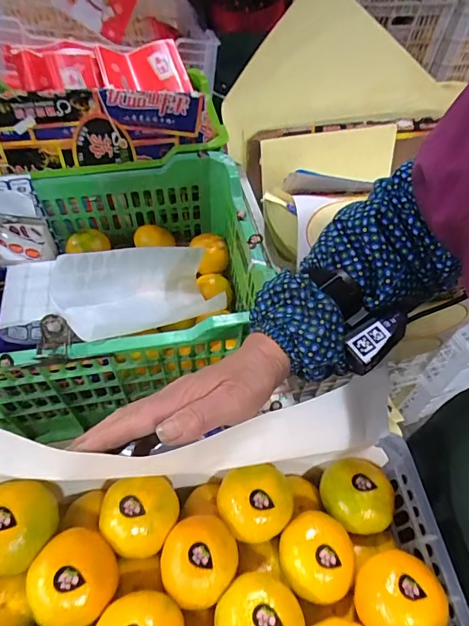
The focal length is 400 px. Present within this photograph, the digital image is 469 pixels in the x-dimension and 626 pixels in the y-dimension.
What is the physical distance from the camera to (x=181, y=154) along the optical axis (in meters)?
0.60

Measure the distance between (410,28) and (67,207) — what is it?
5.116 ft

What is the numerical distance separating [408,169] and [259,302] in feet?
0.59

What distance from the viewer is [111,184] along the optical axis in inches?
24.23

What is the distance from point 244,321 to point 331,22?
0.56 metres

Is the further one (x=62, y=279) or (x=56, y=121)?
(x=56, y=121)

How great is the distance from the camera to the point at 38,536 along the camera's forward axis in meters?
0.33

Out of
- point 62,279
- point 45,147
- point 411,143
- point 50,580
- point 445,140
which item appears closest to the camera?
point 445,140

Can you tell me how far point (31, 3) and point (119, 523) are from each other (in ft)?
5.49

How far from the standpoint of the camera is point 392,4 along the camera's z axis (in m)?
1.44

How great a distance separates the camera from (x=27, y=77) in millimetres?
820

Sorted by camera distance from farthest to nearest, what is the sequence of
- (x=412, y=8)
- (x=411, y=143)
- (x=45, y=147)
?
1. (x=412, y=8)
2. (x=411, y=143)
3. (x=45, y=147)

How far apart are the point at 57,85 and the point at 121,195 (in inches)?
15.64

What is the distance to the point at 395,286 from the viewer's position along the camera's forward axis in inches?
13.42

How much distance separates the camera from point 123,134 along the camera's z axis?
0.59 metres

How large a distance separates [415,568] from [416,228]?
0.28 metres

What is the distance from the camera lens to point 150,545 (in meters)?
0.34

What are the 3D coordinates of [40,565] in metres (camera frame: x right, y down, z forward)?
(-0.154, 0.200, 0.313)

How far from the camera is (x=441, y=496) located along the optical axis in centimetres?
44.6

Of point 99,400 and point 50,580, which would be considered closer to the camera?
point 50,580

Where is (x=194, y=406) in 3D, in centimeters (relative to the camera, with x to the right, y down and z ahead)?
(-2.8, 6.6, 28.1)

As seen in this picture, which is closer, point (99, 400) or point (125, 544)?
point (125, 544)

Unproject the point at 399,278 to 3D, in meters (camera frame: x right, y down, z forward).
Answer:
(0.142, -0.030, 0.344)
